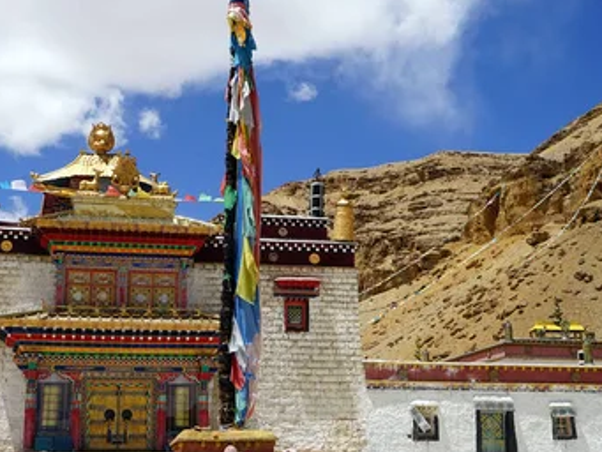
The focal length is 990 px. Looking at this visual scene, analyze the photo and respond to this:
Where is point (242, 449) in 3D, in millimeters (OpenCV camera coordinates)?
(-914, 3494, 15527)

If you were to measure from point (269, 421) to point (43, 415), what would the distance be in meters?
6.52

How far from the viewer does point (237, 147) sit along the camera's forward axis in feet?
58.6

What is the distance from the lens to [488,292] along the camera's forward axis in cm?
7573

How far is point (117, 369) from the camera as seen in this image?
28.2 meters

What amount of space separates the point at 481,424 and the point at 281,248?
8.12 metres

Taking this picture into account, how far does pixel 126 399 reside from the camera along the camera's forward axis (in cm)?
2842

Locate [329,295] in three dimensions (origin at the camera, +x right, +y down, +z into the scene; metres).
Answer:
(0.86, 2.14, 30.57)

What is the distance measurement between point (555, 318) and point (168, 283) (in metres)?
24.2

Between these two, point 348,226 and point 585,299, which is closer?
point 348,226

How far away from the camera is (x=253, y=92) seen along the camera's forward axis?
18.1 meters

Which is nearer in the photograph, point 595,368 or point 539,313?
point 595,368

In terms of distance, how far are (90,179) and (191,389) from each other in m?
8.39

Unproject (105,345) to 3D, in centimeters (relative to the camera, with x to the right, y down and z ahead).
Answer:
(-546, 332, 2749)

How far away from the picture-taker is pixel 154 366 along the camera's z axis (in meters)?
28.4

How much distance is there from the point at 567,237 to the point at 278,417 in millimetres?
52675

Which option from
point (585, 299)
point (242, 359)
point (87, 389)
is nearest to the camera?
point (242, 359)

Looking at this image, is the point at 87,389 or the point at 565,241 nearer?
the point at 87,389

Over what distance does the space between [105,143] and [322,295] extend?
28.4 feet

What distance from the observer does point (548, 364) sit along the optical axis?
104 ft

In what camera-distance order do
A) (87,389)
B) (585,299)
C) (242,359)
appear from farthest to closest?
(585,299) > (87,389) > (242,359)

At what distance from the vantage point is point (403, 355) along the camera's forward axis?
243ft

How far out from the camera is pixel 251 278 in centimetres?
1759
